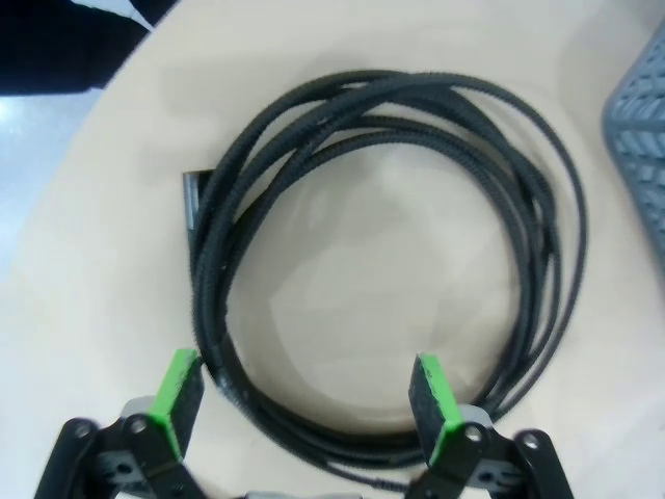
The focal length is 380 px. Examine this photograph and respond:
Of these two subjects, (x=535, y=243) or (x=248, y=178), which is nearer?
(x=248, y=178)

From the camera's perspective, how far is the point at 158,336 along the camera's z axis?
15.2 cm

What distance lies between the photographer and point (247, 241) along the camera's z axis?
0.13 m

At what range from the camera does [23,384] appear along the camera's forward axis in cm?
16.0

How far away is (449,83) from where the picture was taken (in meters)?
0.10

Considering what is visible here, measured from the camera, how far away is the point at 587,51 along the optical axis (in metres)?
0.12

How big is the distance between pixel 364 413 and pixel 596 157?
0.523ft

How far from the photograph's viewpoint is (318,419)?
167 mm

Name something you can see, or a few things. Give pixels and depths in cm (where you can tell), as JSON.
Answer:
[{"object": "plug", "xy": [190, 198], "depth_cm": 12.3}, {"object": "coiled cable", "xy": [212, 333]}]

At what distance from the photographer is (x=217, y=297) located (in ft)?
0.42

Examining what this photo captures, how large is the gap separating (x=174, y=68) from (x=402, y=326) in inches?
5.41

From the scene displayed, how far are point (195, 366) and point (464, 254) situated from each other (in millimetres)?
110

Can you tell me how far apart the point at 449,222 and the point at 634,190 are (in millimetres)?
99

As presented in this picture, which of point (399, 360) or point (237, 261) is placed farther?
point (399, 360)

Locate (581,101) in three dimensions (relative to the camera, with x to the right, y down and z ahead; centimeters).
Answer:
(10.7, -6.8, 12.8)

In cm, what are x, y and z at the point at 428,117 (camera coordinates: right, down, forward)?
(3.5, -5.1, 12.9)

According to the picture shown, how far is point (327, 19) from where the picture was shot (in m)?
0.12

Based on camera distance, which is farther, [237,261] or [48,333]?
[48,333]
